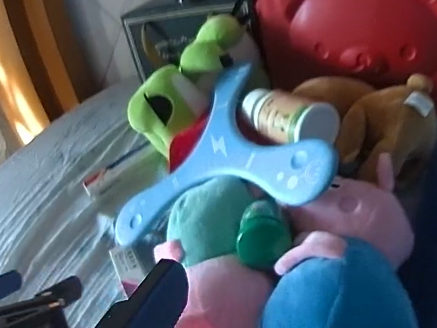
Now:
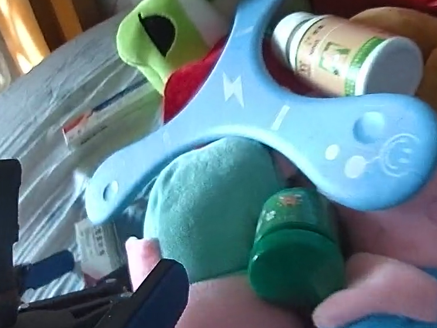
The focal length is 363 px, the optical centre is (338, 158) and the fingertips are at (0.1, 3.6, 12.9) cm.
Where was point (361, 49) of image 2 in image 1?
[295, 114]
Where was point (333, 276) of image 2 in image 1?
[285, 245]
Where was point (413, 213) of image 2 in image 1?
[329, 206]
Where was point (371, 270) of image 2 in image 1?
[305, 238]
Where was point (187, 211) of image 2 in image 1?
[198, 220]
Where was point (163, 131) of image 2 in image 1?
[172, 177]
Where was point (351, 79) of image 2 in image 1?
[291, 132]
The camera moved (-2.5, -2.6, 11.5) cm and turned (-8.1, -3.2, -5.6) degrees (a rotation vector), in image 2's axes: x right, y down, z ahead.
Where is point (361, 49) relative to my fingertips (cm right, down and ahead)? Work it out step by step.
Match in image 1: (295, 114)
Lens distortion: small
Without the rotation = (295, 114) rotated by (8.1, 3.2, 5.6) degrees = (322, 58)
Disparity in x = 322 − 361 = -39 px
Pixels from centre = 322 − 338 = -16 px
Depth = (focal length × move right − pixels from centre × move ahead) ÷ disparity = (363 × (-2.5) − (-16) × 11.5) ÷ (-39) = (-907.5 − (-184)) ÷ (-39) = -723.5 ÷ (-39) = 18.6 cm
Right of the camera = (x − centre x) × depth ÷ focal length = (361 − 338) × 18.6 ÷ 363 = 1.2 cm
Down from the camera = (y − centre y) × depth ÷ focal length = (49 − 158) × 18.6 ÷ 363 = -5.6 cm
Offset = (right, down, depth) − fingertips = (1.2, -5.6, 18.6) − (0.1, 3.6, 12.9) = (1.1, -9.2, 5.7) cm
Is that point where the fingertips would close? no
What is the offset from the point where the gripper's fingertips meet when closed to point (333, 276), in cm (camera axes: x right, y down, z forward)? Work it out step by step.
Match in image 1: (285, 245)
Lens distortion: small
Without the rotation = (285, 245) rotated by (8.1, 3.2, 5.6) degrees = (301, 187)
Disparity in y = 187 − 276 = -89 px
Pixels from centre = 187 − 158 = 29 px
Depth = (focal length × move down − pixels from centre × move ahead) ÷ disparity = (363 × (-2.6) − 29 × 11.5) ÷ (-89) = (-943.8 − 333.5) ÷ (-89) = -1277.3 ÷ (-89) = 14.4 cm
Right of the camera ≈ -0.2 cm
Down from the camera ≈ 4.9 cm
Offset = (right, down, depth) − fingertips = (-0.2, 4.9, 14.4) − (0.1, 3.6, 12.9) = (-0.3, 1.3, 1.5) cm
Is that point where the fingertips would close? maybe
